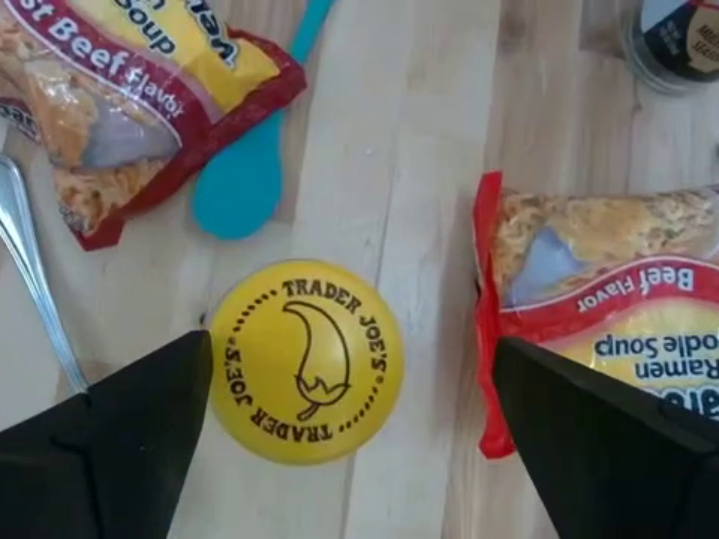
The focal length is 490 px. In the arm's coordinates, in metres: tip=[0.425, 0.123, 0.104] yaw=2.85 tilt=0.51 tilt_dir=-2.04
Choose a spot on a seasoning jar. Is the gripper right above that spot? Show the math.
Seasoning jar: pixel (306, 360)
Where the gripper would land: (352, 352)
Gap right in the image ~ -0.010 m
Gap up in the image ~ -0.001 m
Image right, in the arm's axes = (cos(yaw), sin(yaw)) = (cos(2.85), sin(2.85)) = (-0.958, 0.287)
Image up, in the arm's axes = (-sin(yaw), cos(yaw)) = (-0.287, -0.958)
Move = gap right * image right + gap up * image up = -0.010 * (-0.958, 0.287) + (-0.001) * (-0.287, -0.958) = (0.010, -0.002) m
Target = tip + move = (0.425, 0.123) + (0.010, -0.002) = (0.435, 0.121) m
Distance to move = sqrt(0.010**2 + (-0.002)**2) = 0.010 m
Lined up (within 0.02 m)? 0.010 < 0.02, so yes
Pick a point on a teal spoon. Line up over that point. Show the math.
Teal spoon: pixel (250, 157)
Where the gripper would land: (352, 352)
Gap right in the image ~ -0.028 m
Gap up in the image ~ 0.085 m
Image right, in the arm's axes = (cos(yaw), sin(yaw)) = (cos(2.85), sin(2.85)) = (-0.958, 0.287)
Image up, in the arm's axes = (-sin(yaw), cos(yaw)) = (-0.287, -0.958)
Move = gap right * image right + gap up * image up = -0.028 * (-0.958, 0.287) + 0.085 * (-0.287, -0.958) = (0.002, -0.089) m
Target = tip + move = (0.425, 0.123) + (0.002, -0.089) = (0.427, 0.034) m
Distance to move = sqrt(0.002**2 + (-0.089)**2) = 0.089 m
Lined up already (within 0.02 m)? 0.089 >= 0.02, so no
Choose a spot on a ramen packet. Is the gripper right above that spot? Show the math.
Ramen packet: pixel (628, 292)
Where the gripper would land: (352, 352)
Gap right in the image ~ 0.123 m
Gap up in the image ~ 0.022 m
Image right, in the arm's axes = (cos(yaw), sin(yaw)) = (cos(2.85), sin(2.85)) = (-0.958, 0.287)
Image up, in the arm's axes = (-sin(yaw), cos(yaw)) = (-0.287, -0.958)
Move = gap right * image right + gap up * image up = 0.123 * (-0.958, 0.287) + 0.022 * (-0.287, -0.958) = (-0.124, 0.014) m
Target = tip + move = (0.425, 0.123) + (-0.124, 0.014) = (0.301, 0.137) m
Distance to move = sqrt((-0.124)**2 + 0.014**2) = 0.125 m
Lined up (within 0.02 m)? 0.125 >= 0.02, so no
